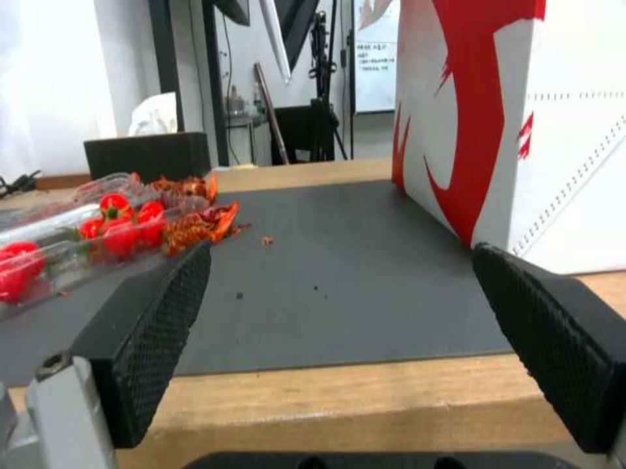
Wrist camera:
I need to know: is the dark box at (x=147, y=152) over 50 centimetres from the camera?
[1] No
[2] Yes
2
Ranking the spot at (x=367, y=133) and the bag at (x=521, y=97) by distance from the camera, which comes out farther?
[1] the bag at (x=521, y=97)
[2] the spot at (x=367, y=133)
2
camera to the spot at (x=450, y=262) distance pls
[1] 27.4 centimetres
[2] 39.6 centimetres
1
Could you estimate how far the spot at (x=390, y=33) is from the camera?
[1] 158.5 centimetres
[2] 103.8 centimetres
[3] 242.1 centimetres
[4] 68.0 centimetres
3
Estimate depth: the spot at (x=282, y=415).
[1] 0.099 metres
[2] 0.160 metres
2
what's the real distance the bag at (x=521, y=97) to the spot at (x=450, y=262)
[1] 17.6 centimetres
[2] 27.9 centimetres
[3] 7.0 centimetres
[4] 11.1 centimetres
4
